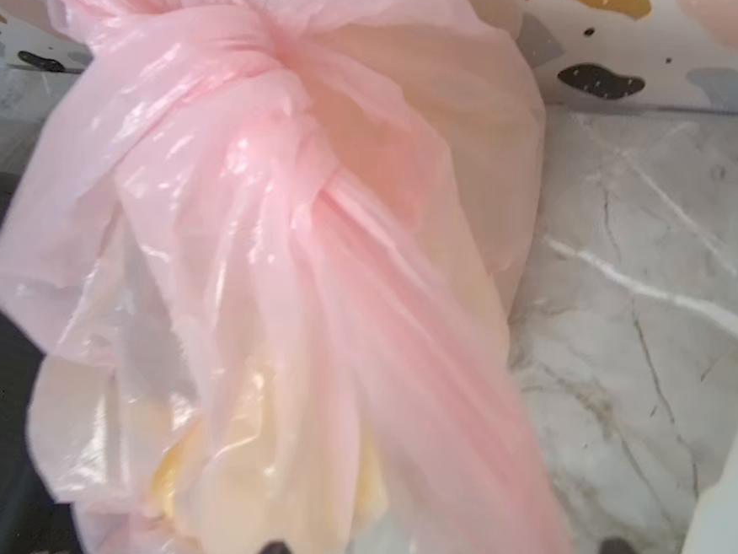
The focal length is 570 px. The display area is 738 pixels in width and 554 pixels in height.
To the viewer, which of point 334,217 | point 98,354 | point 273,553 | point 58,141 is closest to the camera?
point 273,553

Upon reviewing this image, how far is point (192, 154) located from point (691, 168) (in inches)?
9.83

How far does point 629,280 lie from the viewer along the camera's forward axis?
10.66 inches

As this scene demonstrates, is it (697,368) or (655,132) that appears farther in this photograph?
(655,132)

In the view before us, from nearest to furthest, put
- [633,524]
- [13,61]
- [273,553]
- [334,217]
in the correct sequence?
[273,553], [334,217], [633,524], [13,61]

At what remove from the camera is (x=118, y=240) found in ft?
0.60

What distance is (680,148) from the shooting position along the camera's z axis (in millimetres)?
279

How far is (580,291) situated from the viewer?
280 mm

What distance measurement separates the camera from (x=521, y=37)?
30.5cm

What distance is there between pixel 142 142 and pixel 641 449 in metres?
0.23

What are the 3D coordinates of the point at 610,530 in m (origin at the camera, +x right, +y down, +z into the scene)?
(0.108, 0.105, 0.243)

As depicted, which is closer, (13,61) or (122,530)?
(122,530)

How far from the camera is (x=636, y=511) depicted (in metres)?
0.24

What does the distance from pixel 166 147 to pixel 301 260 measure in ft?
0.15

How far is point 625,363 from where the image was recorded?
26.0 centimetres

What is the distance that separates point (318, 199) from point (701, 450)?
21.2 cm

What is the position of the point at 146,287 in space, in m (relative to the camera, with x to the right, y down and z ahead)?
(-0.068, 0.003, 0.189)

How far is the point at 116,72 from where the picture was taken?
0.16m

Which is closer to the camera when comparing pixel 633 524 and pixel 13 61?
pixel 633 524

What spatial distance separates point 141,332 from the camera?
0.658 ft

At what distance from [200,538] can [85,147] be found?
137mm

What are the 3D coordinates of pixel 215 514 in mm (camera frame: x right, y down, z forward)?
(-48, 71, 196)

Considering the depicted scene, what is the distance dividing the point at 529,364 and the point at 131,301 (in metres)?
0.18
